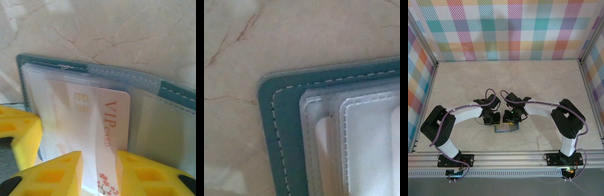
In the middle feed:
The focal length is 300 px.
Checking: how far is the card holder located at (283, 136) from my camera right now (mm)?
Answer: It's 81 mm away.
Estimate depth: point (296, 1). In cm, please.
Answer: Roughly 7.3 cm.
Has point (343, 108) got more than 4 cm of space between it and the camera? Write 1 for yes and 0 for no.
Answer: 1
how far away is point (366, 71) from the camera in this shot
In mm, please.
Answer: I'd estimate 81 mm.
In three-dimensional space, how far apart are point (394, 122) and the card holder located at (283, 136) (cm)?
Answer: ~3.0 cm
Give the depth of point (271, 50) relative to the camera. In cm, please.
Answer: 7.6 cm.
